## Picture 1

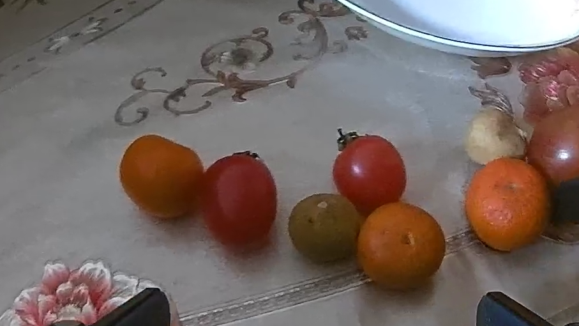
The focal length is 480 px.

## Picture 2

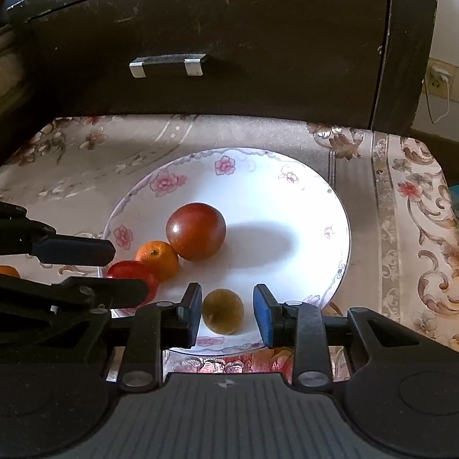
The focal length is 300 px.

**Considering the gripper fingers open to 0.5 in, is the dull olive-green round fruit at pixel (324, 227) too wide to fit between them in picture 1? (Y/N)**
Y

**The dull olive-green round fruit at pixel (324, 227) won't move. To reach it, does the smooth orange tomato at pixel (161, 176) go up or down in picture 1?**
Down

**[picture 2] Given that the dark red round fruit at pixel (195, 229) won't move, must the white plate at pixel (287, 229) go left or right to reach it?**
Left

